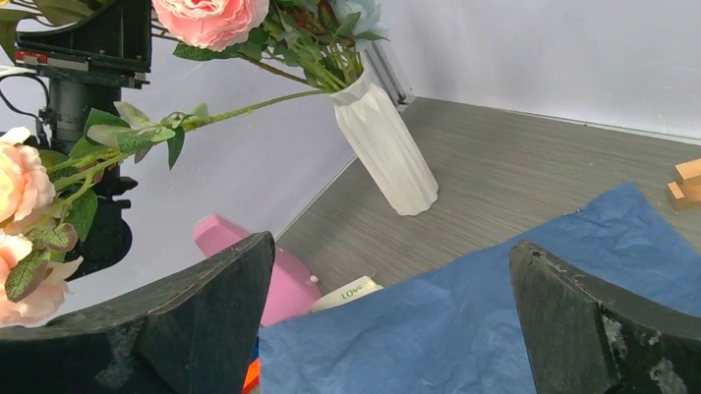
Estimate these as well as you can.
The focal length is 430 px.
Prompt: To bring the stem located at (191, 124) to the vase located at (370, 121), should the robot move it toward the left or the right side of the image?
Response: right

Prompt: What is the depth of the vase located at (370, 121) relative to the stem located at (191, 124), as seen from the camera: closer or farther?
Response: farther

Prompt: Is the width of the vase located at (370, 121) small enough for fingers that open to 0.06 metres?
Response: no

